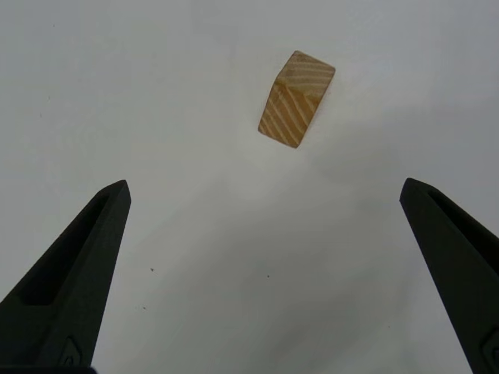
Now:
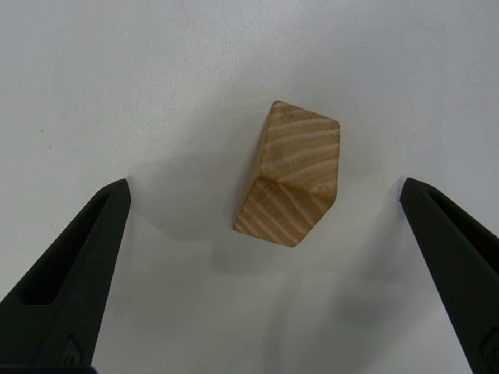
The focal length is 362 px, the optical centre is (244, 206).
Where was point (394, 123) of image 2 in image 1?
[373, 73]
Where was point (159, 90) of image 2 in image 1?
[227, 37]
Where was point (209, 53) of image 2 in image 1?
[260, 18]
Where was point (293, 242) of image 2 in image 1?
[296, 144]
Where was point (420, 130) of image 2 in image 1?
[390, 80]
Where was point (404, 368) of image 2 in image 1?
[365, 255]
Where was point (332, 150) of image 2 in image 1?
[326, 80]
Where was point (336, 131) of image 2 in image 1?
[332, 72]
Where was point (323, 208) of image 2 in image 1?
[313, 109]
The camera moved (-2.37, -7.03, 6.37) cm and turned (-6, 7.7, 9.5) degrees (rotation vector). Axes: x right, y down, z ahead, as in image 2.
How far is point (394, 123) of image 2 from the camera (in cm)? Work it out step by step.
Same point in image 1: (373, 73)
Lens distortion: small
Without the rotation = (373, 73) rotated by (6, -7.7, -9.5) degrees = (299, 18)
Parallax in y = 18 - 123 = -105 px
Pixels from centre = 18 - 206 = -188 px
Depth = (focal length * move down - pixels from centre * move ahead) / parallax = (362 * (-7.03) - (-188) * 6.37) / (-105) = (-2544.86 - (-1197.56)) / (-105) = -1347.3 / (-105) = 12.8 cm
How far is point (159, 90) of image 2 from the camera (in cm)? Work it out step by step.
Same point in image 1: (227, 37)
Lens distortion: small
Without the rotation = (227, 37) rotated by (6, -7.7, -9.5) degrees = (142, -6)
Parallax in y = -6 - 90 = -96 px
Pixels from centre = -6 - 206 = -212 px
Depth = (focal length * move down - pixels from centre * move ahead) / parallax = (362 * (-7.03) - (-212) * 6.37) / (-96) = (-2544.86 - (-1350.44)) / (-96) = -1194.42 / (-96) = 12.4 cm
